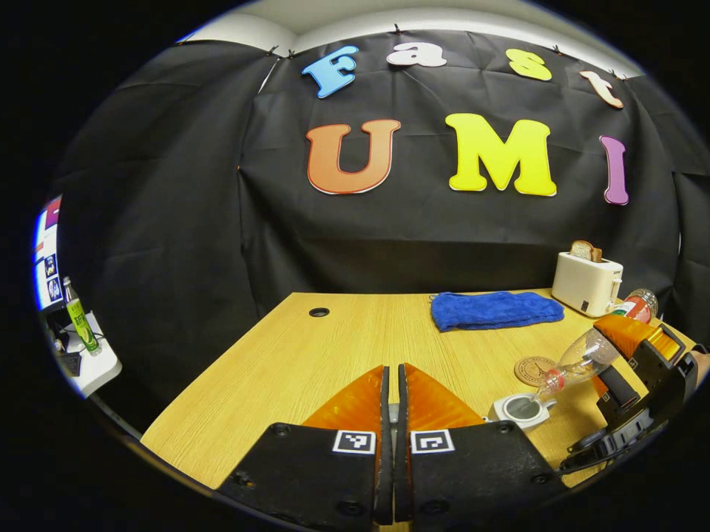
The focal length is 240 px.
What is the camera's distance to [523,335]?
15.02 inches

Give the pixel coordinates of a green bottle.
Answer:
[80,321]

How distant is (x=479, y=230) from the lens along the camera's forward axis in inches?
23.22

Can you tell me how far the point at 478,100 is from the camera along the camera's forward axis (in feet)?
1.600

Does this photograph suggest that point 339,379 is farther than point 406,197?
No

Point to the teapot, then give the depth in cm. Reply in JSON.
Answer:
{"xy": [520, 408], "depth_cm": 15.7}

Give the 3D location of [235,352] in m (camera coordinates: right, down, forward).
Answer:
(-0.234, 0.180, 0.381)

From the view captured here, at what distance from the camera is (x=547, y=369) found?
0.832 ft

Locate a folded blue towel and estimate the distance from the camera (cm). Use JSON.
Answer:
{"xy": [495, 309], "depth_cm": 46.2}

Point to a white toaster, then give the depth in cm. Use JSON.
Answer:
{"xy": [585, 283], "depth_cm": 38.1}

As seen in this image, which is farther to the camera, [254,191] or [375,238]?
[254,191]

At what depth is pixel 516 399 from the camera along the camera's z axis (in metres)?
0.166

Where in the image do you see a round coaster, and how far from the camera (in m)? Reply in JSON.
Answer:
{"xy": [532, 369], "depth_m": 0.268}

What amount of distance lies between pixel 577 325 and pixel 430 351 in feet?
1.254

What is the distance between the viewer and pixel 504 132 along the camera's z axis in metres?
0.488

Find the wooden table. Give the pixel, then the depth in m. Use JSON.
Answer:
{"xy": [279, 369], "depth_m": 0.342}

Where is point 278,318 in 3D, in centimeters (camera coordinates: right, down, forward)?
(-19.1, 14.3, 54.8)

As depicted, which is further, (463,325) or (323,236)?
(323,236)

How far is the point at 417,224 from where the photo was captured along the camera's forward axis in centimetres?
63.9

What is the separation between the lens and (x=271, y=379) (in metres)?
0.314

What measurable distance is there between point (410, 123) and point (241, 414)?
0.870 meters

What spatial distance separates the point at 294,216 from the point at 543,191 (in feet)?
2.516

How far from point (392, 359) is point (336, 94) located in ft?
3.100
